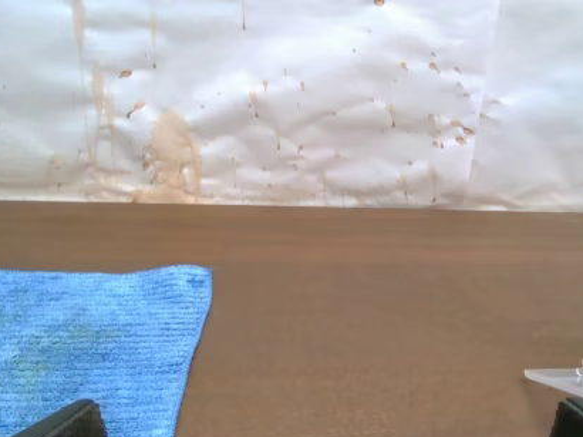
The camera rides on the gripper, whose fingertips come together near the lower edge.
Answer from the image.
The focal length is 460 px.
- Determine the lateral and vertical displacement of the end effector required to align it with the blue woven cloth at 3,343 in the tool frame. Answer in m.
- Left 0.261 m / down 0.147 m.
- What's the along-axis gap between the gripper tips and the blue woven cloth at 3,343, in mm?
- 204 mm.
